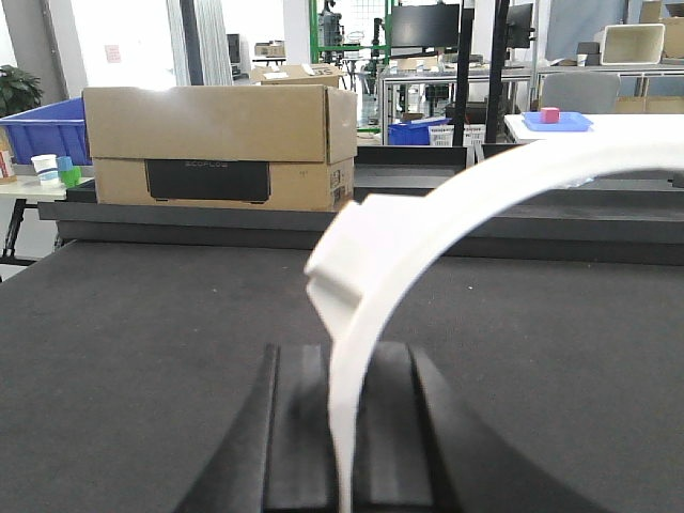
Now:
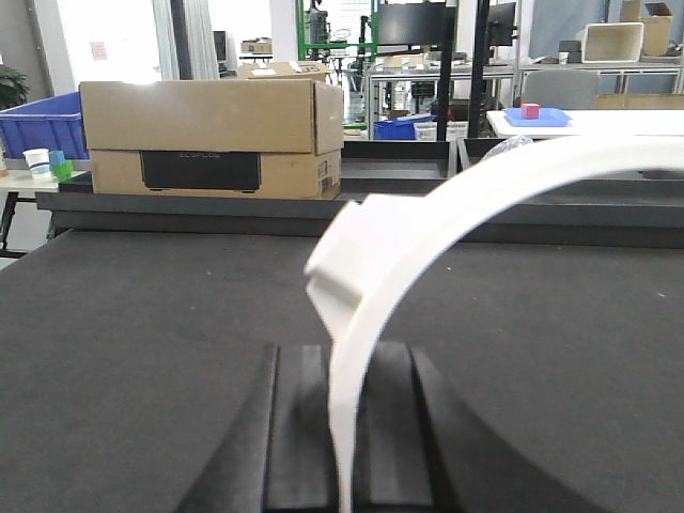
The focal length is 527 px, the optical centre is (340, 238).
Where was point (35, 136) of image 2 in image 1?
[44, 141]
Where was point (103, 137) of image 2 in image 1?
[106, 145]
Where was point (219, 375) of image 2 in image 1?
[222, 407]
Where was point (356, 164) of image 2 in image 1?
[369, 170]
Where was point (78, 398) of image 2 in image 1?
[70, 431]
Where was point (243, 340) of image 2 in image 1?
[249, 366]
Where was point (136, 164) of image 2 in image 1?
[141, 173]
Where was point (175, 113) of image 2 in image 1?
[182, 121]
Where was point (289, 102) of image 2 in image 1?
[300, 108]
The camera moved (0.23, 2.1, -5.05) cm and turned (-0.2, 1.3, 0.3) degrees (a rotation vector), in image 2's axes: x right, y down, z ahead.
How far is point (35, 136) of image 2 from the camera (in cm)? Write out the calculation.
Match in image 1: (44, 141)
Lens distortion: small
Without the rotation = (44, 141) rotated by (0.2, -1.3, -0.3) degrees = (27, 139)
Shift in x = 27 - 35 = -8 px, too small to triangulate
Depth by eye: about 163.7 cm
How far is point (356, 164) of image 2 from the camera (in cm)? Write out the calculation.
Match in image 1: (369, 170)
Lens distortion: small
Without the rotation = (369, 170) rotated by (0.2, -1.3, -0.3) degrees = (357, 168)
Shift in y = 168 - 164 = 4 px, too small to triangulate
Depth by eye: about 167.2 cm
